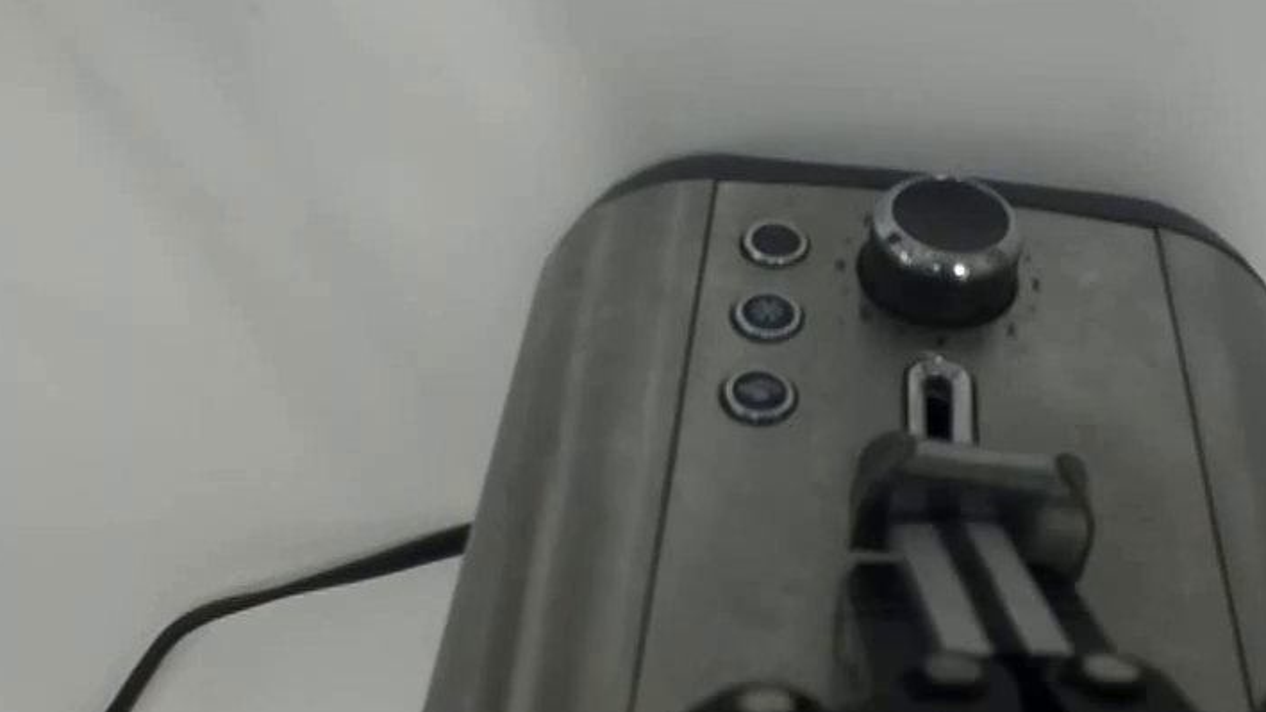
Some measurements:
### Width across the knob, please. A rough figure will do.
24 mm.

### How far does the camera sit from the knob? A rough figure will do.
203 mm.

